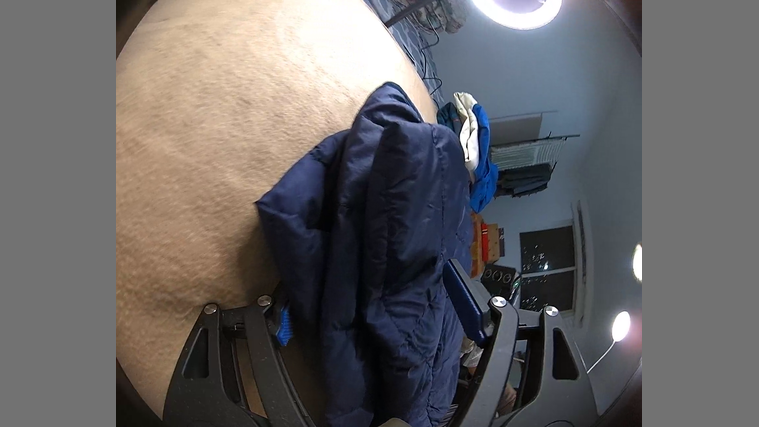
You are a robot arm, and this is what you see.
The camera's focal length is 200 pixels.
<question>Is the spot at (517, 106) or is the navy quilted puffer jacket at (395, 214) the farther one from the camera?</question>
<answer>the spot at (517, 106)</answer>
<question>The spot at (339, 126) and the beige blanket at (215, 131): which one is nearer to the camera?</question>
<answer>the beige blanket at (215, 131)</answer>
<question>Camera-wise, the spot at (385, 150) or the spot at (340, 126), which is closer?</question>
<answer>the spot at (385, 150)</answer>
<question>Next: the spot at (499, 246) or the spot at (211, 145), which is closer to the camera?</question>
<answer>the spot at (211, 145)</answer>
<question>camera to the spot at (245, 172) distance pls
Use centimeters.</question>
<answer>around 8.7 cm</answer>
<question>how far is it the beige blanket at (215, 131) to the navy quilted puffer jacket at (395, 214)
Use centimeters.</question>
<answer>around 9.9 cm</answer>
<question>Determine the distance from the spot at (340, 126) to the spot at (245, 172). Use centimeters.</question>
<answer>around 9.6 cm</answer>
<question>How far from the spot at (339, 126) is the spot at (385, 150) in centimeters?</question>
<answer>around 9.3 cm</answer>
